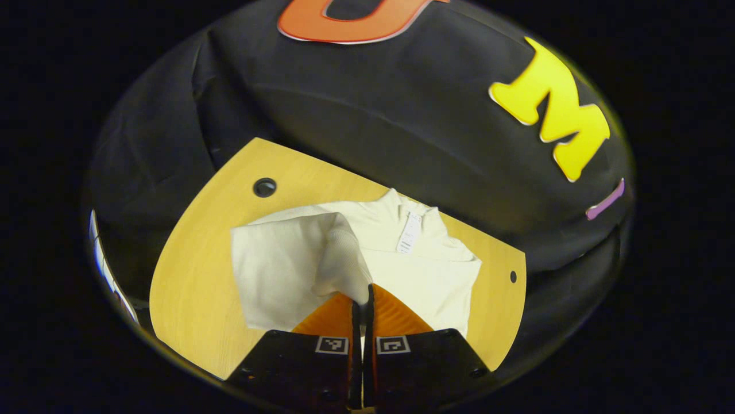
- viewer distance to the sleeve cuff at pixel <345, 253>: 6 in
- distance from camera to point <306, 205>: 13 in
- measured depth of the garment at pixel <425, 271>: 14 in
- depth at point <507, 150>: 10 in
